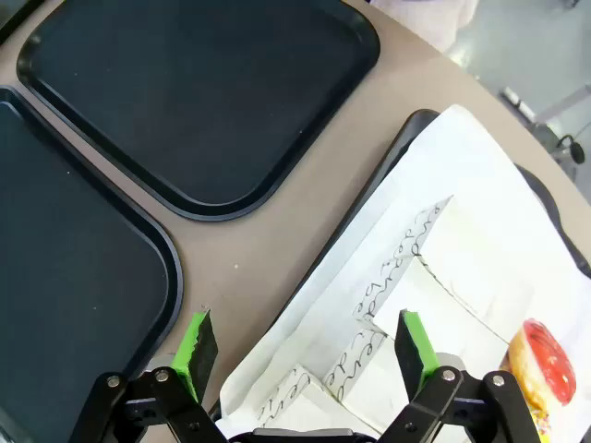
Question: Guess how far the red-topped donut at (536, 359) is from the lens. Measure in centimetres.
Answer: 21.3 cm

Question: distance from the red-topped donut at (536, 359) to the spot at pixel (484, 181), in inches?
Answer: 6.6 in

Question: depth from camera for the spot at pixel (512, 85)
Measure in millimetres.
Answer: 1265 mm

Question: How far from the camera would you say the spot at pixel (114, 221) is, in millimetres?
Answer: 242 mm

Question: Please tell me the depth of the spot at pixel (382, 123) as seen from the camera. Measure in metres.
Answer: 0.292 m

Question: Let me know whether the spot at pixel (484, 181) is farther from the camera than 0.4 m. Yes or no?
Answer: No

